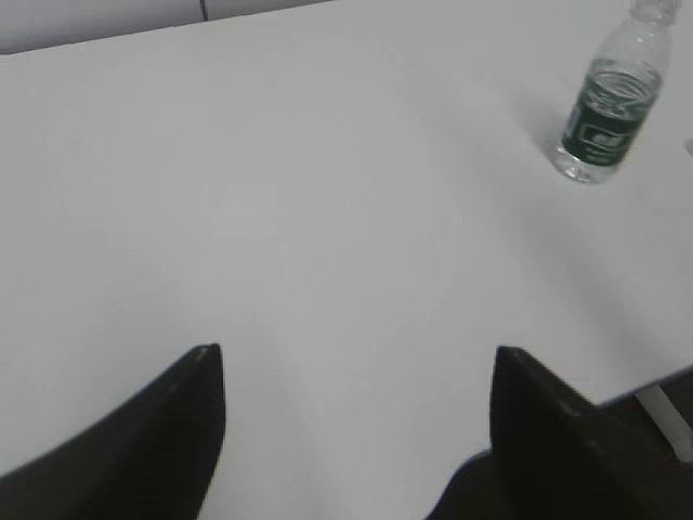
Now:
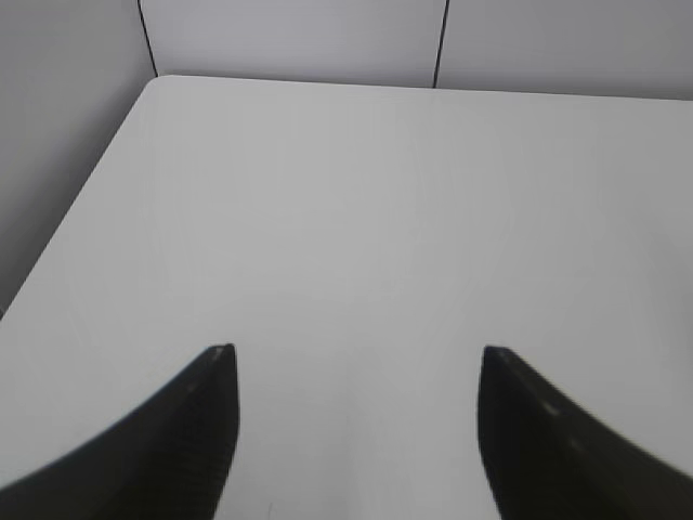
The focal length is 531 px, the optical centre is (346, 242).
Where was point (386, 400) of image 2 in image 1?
[268, 379]
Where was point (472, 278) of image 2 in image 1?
[319, 227]
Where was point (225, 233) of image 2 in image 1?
[34, 259]
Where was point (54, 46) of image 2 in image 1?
out of view
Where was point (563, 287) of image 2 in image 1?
[403, 209]
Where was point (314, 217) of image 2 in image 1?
[135, 210]
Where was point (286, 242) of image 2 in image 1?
[111, 247]
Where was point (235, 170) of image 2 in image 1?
[22, 182]
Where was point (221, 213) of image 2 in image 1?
[21, 238]
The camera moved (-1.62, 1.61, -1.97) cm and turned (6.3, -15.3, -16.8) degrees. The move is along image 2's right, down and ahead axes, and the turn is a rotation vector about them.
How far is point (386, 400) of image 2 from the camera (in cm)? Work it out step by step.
Same point in image 1: (268, 379)
Lens distortion: small
With the camera's turn undone = (268, 379) rotated by (-6.3, 15.3, 16.8) degrees = (363, 432)
Shift in y = 432 - 400 = 32 px
Pixels from centre = 432 - 242 = 190 px
Depth = (focal length * move down - pixels from centre * move ahead) / shift = (531 * 1.61 - 190 * (-1.97)) / 32 = (854.91 - (-374.3)) / 32 = 1229.21 / 32 = 38.4 cm
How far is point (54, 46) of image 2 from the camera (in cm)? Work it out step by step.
Same point in image 1: out of view, so can't triangulate
Depth: about 50.5 cm
